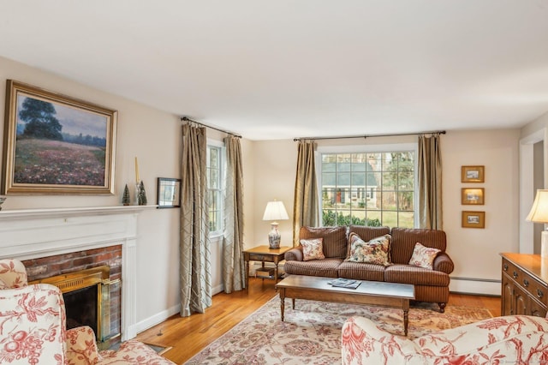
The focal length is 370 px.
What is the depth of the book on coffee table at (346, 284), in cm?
423.0
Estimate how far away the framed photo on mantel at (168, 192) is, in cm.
442.2
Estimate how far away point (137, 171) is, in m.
3.920
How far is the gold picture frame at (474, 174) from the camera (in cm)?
551.6
